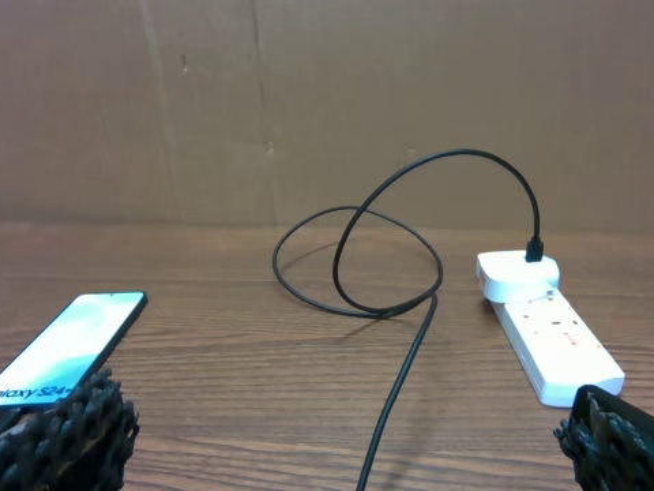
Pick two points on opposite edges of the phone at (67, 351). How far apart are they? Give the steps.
Actual size ≈ 15.3 cm
Edges: (10, 408), (128, 292)
Apparent size = sqrt((128 - 10)^2 + (408 - 292)^2) = 165 px
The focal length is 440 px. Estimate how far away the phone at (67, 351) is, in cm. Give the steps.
Distance = focal length * actual size / apparent size = 440 * 15.3 / 165 = 40.8 cm
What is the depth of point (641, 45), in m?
0.509
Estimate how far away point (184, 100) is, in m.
0.589
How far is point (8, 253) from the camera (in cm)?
58.5
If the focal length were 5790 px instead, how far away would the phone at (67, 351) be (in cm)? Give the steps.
Distance = focal length * actual size / apparent size = 5790 * 15.3 / 165 = 536.9 cm
